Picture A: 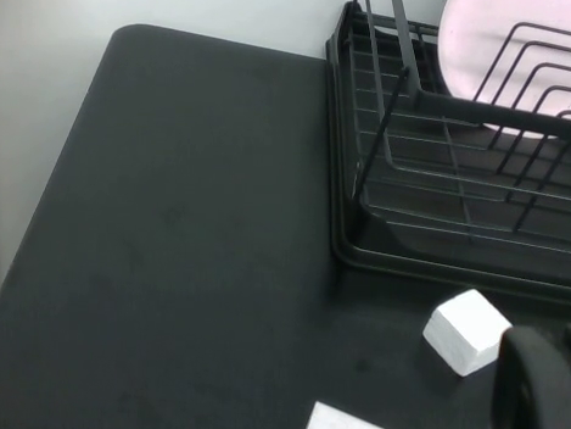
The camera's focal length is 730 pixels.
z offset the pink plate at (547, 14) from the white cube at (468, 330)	19 centimeters.
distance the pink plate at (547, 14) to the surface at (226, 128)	28 centimeters.
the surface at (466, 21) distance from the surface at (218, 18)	24 centimeters.
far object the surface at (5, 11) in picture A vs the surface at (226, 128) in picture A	The surface at (5, 11) in picture A.
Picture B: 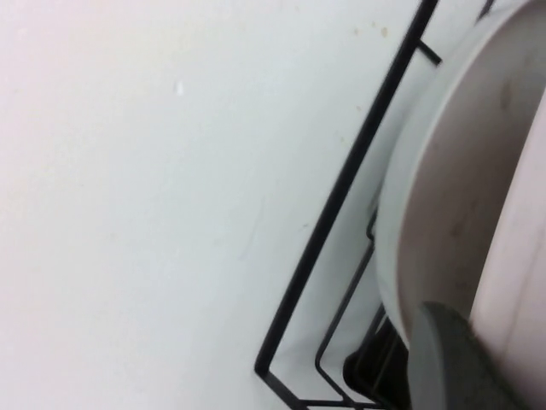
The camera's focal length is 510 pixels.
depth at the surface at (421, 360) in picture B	11 centimeters.
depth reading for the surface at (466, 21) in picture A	62 centimeters.
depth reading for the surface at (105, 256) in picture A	45 centimeters.
